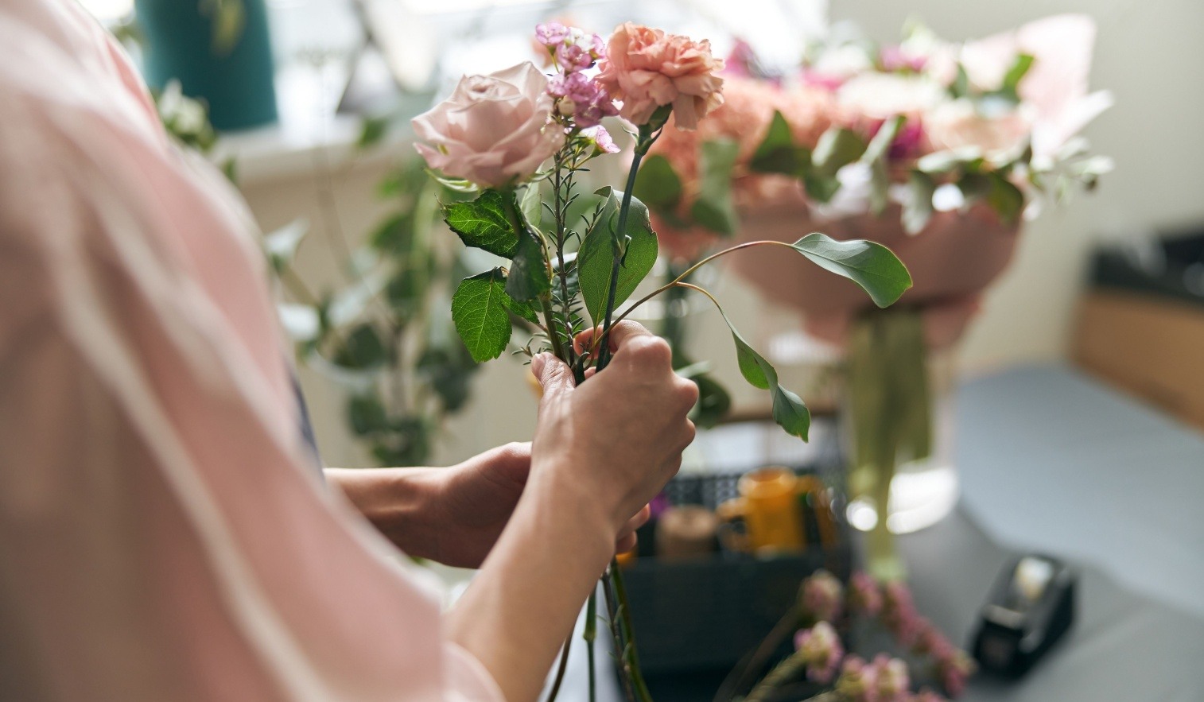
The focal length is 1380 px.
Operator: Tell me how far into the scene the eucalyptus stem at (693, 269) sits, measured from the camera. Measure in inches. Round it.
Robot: 27 in
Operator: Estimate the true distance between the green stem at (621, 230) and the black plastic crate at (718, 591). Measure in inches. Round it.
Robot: 25 in
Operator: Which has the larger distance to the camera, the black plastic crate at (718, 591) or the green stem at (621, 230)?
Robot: the black plastic crate
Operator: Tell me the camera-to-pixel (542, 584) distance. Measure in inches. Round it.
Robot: 25 in
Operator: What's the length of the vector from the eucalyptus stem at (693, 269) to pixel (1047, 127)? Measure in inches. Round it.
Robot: 29 in
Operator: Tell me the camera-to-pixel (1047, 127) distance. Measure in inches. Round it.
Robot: 51 in
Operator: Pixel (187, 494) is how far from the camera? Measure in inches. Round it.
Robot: 21 in
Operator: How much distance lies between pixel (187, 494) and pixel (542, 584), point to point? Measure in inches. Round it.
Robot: 7 in
